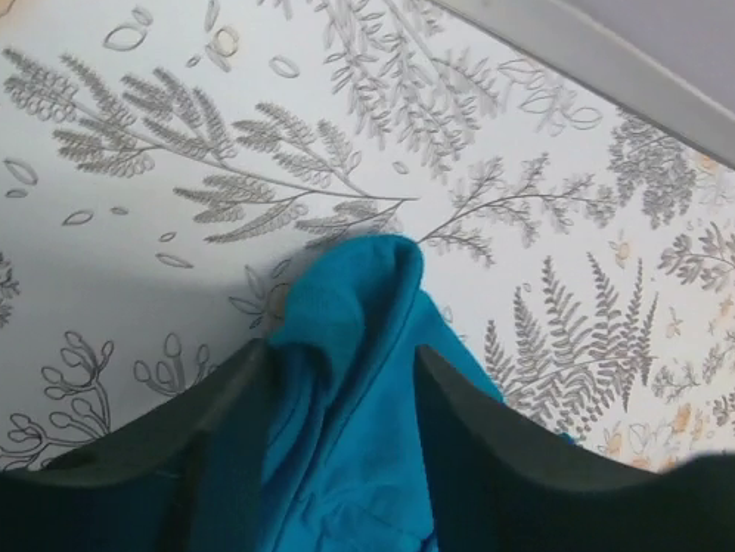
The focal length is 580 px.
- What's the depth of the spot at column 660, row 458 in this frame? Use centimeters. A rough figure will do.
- approx. 33 centimeters
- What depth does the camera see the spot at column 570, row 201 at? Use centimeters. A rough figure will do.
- approx. 23 centimeters
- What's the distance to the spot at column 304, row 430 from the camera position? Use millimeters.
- approx. 155 millimeters
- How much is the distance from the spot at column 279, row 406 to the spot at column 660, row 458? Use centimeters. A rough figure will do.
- approx. 27 centimeters
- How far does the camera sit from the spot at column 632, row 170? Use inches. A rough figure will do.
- approx. 10 inches
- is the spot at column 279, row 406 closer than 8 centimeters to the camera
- no
